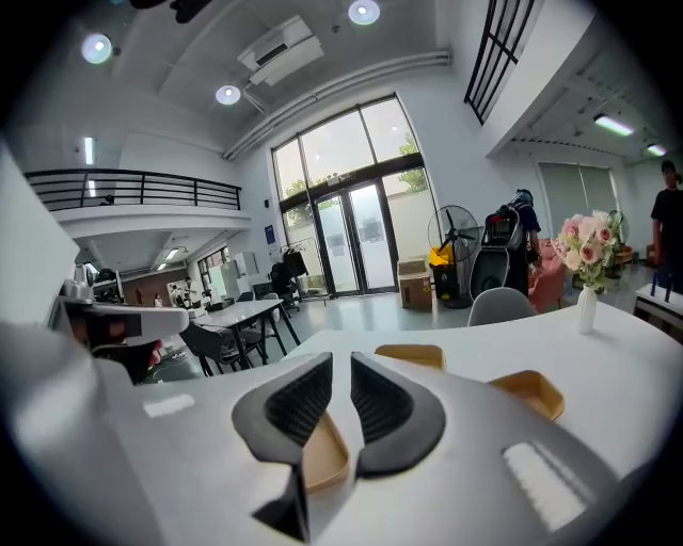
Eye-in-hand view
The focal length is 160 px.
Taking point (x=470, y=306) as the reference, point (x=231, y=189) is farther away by 1.87 meters.
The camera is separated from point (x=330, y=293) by 3.92 meters.
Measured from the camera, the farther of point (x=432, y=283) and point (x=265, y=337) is point (x=432, y=283).
